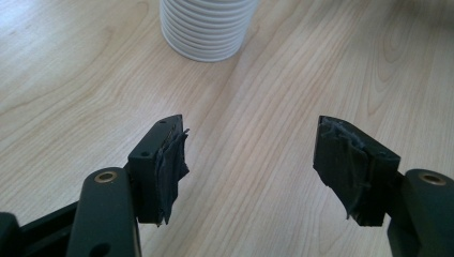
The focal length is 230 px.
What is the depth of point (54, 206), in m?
0.134
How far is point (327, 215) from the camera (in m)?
0.164
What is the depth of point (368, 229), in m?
0.166
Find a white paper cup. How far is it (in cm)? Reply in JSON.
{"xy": [203, 24], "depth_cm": 15.7}
